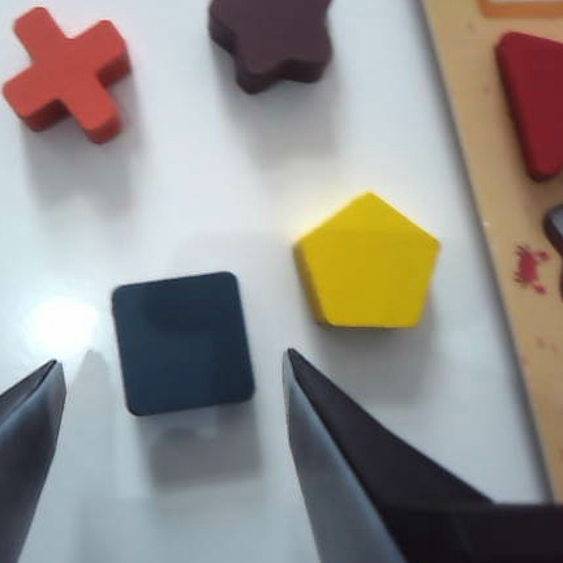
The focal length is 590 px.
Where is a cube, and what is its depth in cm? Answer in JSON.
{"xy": [183, 342], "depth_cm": 14.5}
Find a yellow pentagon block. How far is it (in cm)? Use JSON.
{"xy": [365, 262], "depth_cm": 14.8}
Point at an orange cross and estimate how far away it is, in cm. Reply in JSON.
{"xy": [68, 72], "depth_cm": 14.9}
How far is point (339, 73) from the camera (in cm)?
16.1
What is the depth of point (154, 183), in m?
0.161
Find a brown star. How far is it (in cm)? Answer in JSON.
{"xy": [274, 22], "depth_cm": 15.2}
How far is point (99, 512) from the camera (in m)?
0.158
